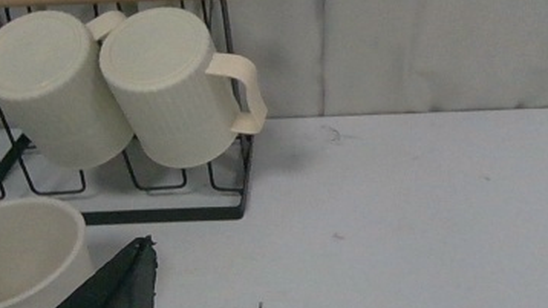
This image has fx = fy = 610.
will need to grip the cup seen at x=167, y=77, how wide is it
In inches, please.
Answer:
I'd put it at 3.2 inches.
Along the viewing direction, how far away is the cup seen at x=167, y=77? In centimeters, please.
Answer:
39.0 centimeters from the camera.
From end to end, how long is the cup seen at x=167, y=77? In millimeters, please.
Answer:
I'd say 114 millimeters.
